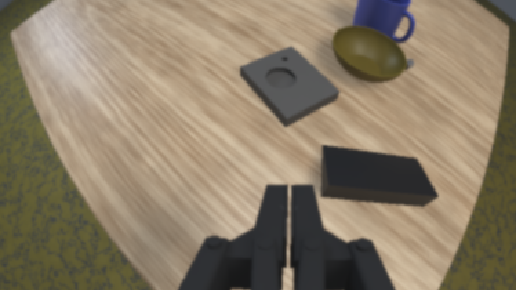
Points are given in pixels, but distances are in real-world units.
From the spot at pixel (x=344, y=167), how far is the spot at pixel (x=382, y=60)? 22 centimeters.
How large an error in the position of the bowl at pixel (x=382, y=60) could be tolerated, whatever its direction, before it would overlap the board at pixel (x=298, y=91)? 3 centimeters.
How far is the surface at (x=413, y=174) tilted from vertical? 63°.
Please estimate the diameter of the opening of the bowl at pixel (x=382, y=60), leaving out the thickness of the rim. 11 centimeters.
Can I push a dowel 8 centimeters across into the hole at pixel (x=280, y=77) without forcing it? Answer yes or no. No.
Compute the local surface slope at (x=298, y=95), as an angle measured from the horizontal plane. 0°.
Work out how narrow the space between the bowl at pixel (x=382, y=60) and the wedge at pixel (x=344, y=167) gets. 10 centimeters.
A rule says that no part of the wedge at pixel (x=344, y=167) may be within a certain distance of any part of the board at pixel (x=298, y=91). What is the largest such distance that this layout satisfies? 4 centimeters.
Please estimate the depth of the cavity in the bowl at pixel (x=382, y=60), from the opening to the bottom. 4 centimeters.
